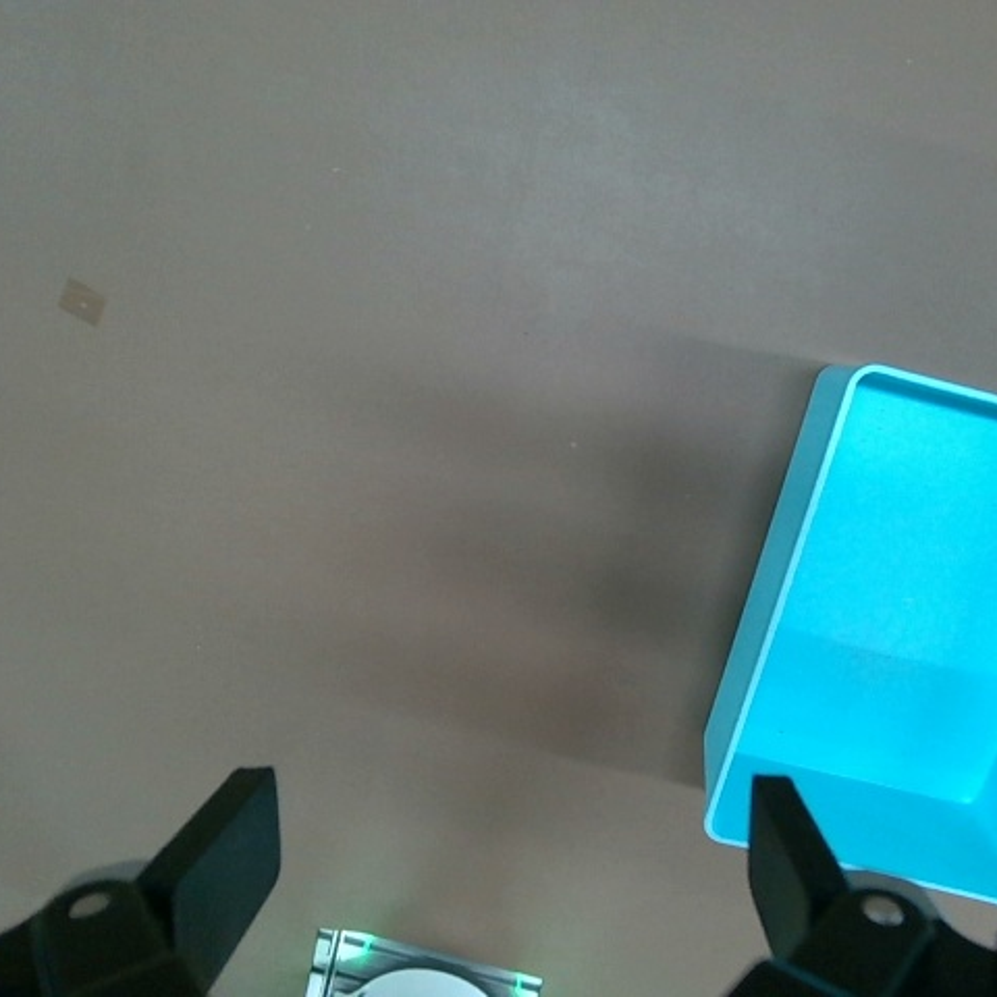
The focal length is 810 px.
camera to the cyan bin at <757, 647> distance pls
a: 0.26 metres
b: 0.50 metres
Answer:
b: 0.50 metres
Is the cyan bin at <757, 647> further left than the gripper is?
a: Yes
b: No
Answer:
b: No
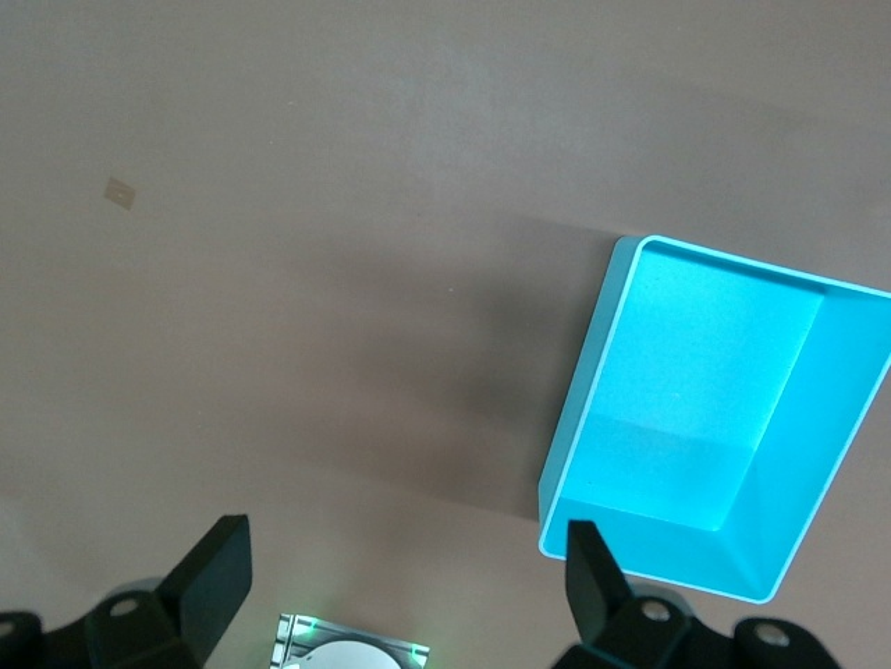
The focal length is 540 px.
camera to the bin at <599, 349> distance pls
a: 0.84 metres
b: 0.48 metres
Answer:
b: 0.48 metres
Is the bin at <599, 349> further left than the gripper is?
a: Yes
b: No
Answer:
b: No
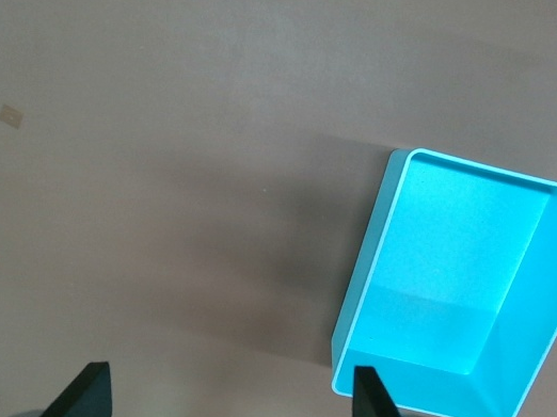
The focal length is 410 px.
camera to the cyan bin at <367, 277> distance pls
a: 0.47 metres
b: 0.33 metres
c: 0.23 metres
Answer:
a: 0.47 metres
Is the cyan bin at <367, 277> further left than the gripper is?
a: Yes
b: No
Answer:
b: No
